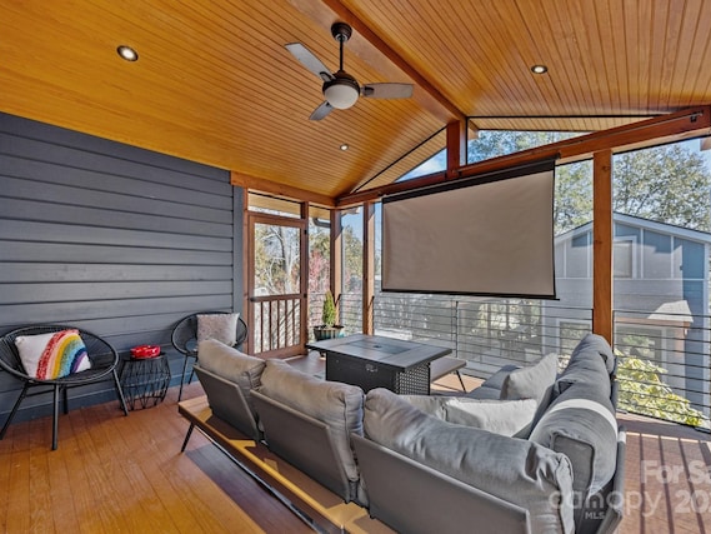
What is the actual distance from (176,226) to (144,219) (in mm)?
334

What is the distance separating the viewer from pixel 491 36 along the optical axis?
7.95 feet

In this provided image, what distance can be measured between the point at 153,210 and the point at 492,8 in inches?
144

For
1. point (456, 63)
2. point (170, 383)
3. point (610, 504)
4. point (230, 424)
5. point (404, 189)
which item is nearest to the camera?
point (610, 504)

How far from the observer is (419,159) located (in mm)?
4964

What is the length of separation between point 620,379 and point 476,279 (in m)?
1.68

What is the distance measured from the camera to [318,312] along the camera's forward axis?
5814mm

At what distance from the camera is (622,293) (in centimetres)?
324

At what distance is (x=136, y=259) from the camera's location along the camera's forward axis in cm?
376

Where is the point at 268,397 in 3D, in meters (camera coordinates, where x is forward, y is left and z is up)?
(1.75, 0.43, -0.65)

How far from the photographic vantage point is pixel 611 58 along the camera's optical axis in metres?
2.36

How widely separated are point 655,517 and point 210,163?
196 inches

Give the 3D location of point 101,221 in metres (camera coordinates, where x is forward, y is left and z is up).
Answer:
(3.54, 2.50, 0.45)

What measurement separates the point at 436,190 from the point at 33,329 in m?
4.31

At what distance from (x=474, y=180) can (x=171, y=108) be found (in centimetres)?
324

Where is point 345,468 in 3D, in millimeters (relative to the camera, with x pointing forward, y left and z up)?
(1446, 39, -840)

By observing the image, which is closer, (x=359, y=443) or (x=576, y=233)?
(x=359, y=443)

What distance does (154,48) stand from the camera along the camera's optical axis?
108 inches

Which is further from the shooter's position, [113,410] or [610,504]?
[113,410]

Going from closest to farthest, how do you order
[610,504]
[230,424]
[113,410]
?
[610,504] < [230,424] < [113,410]

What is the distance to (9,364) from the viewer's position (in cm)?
293

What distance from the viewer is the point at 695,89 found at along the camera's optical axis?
2.53 m
